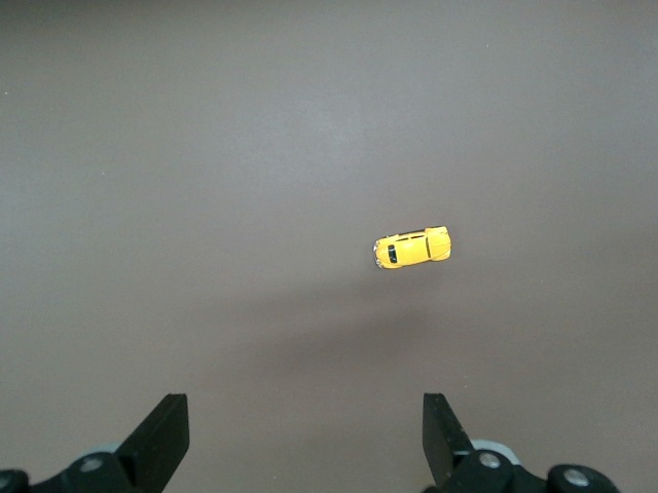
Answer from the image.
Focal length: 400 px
How wide does the yellow beetle car at (426,245) measure? Use centimetres. Answer in a sentence.
=> For the yellow beetle car at (426,245), the width is 4 cm.
how long the yellow beetle car at (426,245) in real life
Use centimetres. Answer in a sentence.
=> In the real world, the longest dimension of the yellow beetle car at (426,245) is about 11 cm.
At what distance from the camera does the yellow beetle car at (426,245) appear? Use centimetres. Answer in a sentence.
=> The camera sees the yellow beetle car at (426,245) at a depth of 55 cm.
